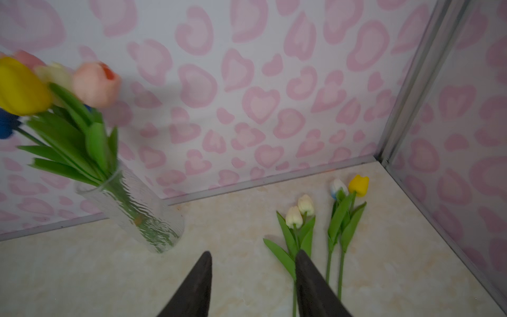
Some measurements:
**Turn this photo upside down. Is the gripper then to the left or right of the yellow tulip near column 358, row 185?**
Right.

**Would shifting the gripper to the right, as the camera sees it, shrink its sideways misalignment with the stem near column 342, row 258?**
Yes.

